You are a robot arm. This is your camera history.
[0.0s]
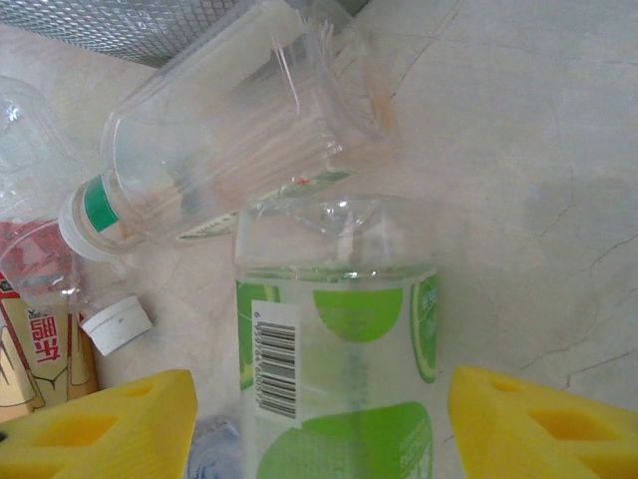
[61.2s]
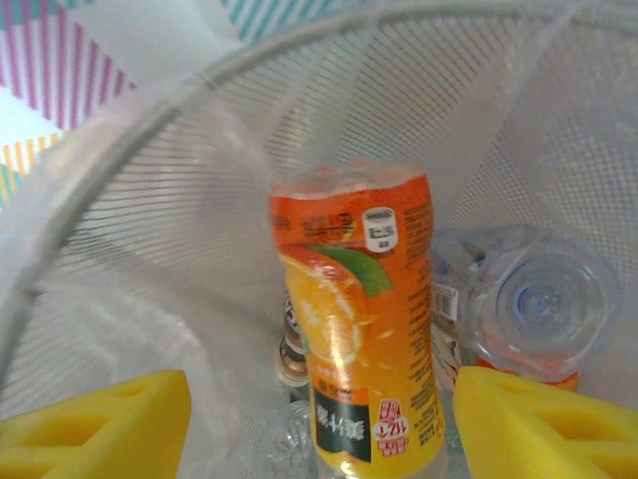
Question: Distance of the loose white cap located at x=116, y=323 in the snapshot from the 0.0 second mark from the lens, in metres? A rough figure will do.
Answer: 0.21 metres

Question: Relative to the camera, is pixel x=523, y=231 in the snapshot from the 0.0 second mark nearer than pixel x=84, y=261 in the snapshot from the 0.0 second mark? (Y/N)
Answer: Y

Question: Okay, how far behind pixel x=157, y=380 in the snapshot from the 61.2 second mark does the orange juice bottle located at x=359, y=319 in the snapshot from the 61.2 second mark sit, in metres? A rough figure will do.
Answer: 0.06 metres

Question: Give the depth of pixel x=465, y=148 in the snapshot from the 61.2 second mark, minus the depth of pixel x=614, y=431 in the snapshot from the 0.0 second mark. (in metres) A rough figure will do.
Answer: 0.10 metres

